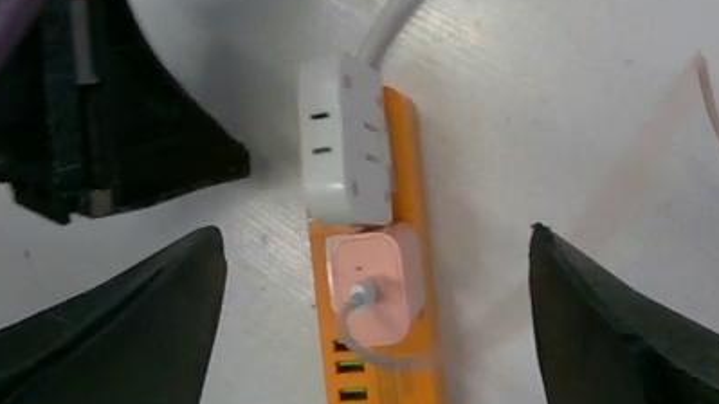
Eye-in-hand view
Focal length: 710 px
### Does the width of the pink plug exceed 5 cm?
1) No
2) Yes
1

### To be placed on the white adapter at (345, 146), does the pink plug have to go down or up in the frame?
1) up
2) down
1

